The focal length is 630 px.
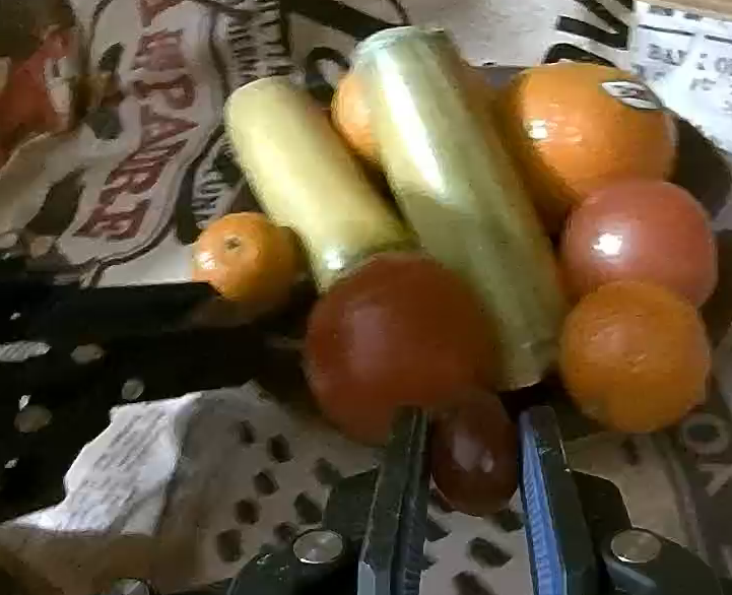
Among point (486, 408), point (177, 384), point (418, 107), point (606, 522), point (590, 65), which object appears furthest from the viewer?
point (590, 65)

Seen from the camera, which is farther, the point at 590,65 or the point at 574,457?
the point at 590,65

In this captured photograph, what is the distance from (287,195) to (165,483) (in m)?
0.104

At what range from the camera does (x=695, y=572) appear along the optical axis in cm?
6.7

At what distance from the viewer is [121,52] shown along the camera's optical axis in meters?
0.324

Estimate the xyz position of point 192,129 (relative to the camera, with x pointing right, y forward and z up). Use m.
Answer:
(-0.098, 0.332, 0.091)

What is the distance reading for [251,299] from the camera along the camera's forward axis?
0.624ft

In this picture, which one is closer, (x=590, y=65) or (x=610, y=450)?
(x=610, y=450)

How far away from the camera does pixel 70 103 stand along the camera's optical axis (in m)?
0.339

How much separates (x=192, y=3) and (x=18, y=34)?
145mm

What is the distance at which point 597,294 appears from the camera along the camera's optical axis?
0.142 meters

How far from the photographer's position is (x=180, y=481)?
0.626 feet

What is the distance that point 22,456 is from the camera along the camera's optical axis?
10.0 cm

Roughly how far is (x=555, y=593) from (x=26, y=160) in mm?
368

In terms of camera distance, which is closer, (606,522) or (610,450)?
(606,522)

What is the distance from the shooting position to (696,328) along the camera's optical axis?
0.129 metres

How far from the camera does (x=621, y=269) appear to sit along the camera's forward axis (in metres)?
0.156

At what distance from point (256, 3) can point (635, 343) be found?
0.243 meters

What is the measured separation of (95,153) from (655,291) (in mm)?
314

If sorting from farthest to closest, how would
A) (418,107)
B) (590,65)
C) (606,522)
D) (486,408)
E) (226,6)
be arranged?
(226,6) → (590,65) → (418,107) → (486,408) → (606,522)

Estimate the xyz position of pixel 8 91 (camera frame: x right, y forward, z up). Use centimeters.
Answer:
(-24.7, 36.0, 13.3)

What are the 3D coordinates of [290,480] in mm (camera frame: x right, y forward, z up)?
(-24, 185, -55)

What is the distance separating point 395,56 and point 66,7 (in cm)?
26.0
